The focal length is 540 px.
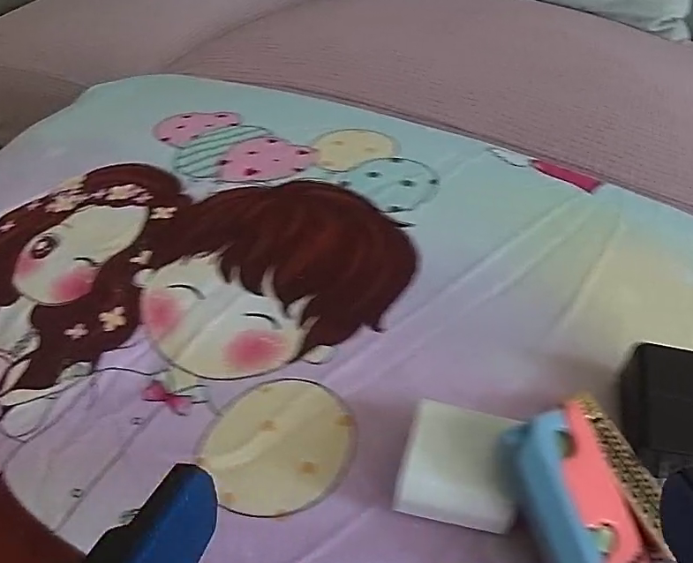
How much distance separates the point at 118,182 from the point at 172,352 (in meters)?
0.154

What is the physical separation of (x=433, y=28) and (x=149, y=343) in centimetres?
48.6

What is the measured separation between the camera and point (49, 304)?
27.0 cm

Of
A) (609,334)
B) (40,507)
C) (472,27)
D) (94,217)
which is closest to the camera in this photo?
(40,507)

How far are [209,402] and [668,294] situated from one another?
0.240m

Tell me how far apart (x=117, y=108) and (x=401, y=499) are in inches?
16.20

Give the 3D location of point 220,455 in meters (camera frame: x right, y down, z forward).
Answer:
(-0.053, 0.070, 0.210)

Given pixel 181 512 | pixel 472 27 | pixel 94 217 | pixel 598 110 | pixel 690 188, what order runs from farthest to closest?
pixel 472 27, pixel 598 110, pixel 690 188, pixel 94 217, pixel 181 512

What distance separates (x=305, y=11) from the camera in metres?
0.638

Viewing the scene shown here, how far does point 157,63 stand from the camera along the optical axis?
0.612 meters

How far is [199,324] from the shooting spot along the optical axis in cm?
25.7

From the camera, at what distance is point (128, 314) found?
10.36 inches

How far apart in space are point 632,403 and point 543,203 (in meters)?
0.155

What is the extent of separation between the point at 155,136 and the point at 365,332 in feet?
0.810

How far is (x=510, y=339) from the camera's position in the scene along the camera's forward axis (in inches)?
9.47

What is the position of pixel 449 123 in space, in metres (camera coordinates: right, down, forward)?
(0.080, -0.128, 0.418)

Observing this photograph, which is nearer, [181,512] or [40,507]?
[181,512]

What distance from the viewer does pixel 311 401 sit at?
0.739ft

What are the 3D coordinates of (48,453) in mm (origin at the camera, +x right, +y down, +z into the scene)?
(-136, 72, 209)

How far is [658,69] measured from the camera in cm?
50.5

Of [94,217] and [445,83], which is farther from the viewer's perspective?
[445,83]

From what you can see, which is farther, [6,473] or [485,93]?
[485,93]

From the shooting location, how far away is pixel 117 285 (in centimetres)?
27.5
